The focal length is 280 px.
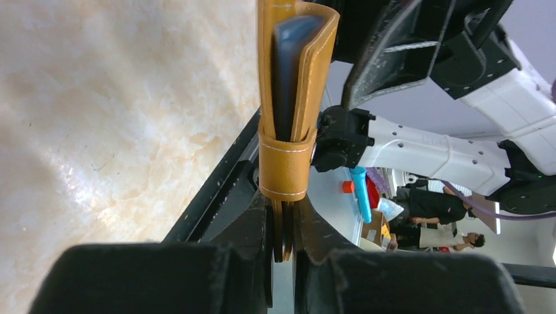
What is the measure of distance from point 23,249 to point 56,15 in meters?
0.168

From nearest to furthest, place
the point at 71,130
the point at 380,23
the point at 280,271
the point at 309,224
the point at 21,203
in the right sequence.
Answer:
the point at 309,224 → the point at 380,23 → the point at 21,203 → the point at 71,130 → the point at 280,271

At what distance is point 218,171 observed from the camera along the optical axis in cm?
35.9

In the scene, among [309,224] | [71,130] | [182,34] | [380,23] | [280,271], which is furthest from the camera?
[280,271]

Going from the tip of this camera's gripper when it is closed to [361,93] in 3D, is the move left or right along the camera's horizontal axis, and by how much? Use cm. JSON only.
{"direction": "right", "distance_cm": 3.8}

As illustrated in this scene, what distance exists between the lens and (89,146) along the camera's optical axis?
222 mm

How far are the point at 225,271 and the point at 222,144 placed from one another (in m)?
0.334

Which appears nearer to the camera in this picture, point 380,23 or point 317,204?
point 380,23

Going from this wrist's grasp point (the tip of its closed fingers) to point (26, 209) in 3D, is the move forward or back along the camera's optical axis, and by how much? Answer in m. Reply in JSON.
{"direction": "forward", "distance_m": 0.036}

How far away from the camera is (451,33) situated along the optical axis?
230mm

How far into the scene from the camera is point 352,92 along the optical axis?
0.130m

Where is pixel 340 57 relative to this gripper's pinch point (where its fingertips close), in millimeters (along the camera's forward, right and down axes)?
(55, 42, -92)

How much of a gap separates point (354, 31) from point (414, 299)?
0.193 metres

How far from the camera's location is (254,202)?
0.384 feet

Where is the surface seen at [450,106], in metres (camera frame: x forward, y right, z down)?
(0.649, 0.387, -0.116)

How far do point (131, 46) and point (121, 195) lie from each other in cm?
13.7

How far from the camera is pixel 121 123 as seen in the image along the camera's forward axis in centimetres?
24.6

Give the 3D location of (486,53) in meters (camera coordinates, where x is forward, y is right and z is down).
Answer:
(0.247, 0.180, -0.092)

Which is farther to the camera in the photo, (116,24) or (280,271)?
(280,271)

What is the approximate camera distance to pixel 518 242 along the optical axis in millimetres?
3502

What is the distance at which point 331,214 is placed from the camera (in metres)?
0.699

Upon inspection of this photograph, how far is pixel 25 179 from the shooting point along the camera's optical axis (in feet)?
0.609

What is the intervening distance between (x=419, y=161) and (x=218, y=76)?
0.297 m

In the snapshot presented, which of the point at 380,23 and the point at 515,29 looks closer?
the point at 380,23

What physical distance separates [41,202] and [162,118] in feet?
0.408

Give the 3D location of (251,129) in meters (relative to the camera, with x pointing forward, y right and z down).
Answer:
(0.431, -0.047, -0.041)

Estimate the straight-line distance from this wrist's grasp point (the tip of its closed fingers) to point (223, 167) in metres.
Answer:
0.234
